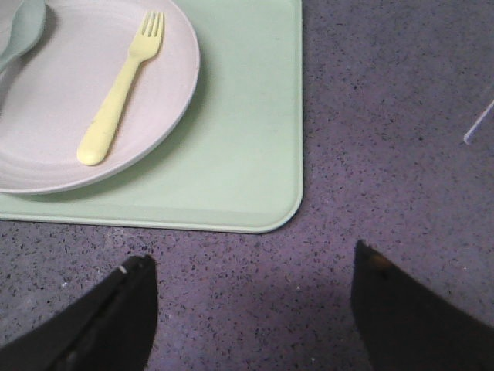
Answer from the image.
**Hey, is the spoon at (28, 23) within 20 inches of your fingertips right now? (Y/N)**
Y

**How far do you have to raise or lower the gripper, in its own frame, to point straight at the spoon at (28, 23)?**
up by 3.1 inches

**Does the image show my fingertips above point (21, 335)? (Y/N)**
Y

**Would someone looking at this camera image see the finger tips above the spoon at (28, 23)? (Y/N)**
N

